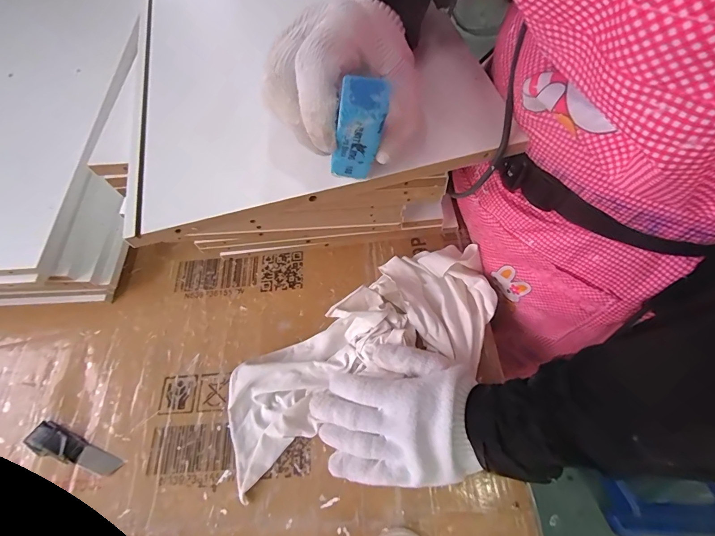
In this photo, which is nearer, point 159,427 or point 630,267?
point 630,267

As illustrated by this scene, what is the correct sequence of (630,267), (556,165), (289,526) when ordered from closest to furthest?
(556,165) < (630,267) < (289,526)

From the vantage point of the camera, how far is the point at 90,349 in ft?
1.316

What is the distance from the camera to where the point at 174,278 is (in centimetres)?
44.0

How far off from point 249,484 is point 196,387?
0.113m

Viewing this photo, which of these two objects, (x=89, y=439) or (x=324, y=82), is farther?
(x=89, y=439)

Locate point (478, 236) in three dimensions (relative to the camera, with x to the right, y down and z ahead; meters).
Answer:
(0.123, -0.032, 0.367)

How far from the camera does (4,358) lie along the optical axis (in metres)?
0.403

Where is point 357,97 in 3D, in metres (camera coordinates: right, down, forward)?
(0.000, -0.086, 0.181)

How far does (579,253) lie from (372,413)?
0.217 m

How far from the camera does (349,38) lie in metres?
0.193

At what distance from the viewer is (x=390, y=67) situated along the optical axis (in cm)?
22.6

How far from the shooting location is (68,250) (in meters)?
0.394

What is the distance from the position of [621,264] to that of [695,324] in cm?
12.6

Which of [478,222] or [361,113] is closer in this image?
[361,113]

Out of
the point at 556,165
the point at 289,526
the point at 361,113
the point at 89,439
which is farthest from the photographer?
the point at 89,439

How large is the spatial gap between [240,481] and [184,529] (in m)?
0.059

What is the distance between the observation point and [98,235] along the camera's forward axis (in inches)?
16.46

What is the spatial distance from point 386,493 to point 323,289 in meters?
0.210

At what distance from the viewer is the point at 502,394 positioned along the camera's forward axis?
28.2 centimetres

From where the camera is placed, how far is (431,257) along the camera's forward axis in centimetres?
39.6

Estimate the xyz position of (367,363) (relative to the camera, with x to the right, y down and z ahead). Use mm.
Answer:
(10, 91, 344)

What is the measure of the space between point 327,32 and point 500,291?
304mm
